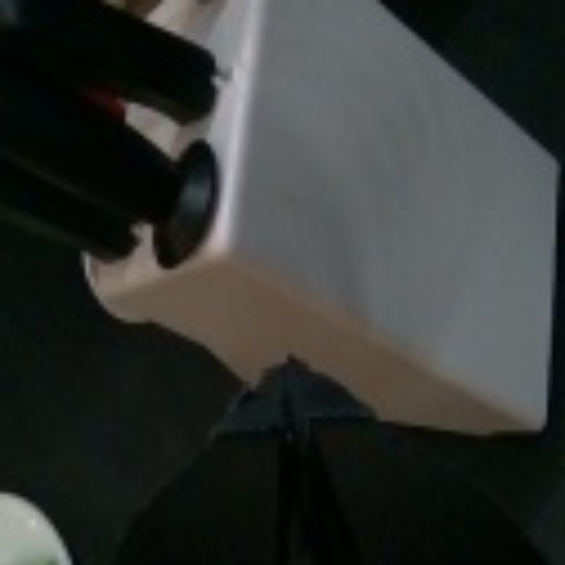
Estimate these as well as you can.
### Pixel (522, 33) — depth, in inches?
11.5 in

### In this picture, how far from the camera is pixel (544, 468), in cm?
25.0 cm

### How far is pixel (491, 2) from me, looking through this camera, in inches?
11.8 in

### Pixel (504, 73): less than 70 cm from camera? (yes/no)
Yes

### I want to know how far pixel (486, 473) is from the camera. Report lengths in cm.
25.4 cm

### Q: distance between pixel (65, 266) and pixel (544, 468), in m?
0.236 m

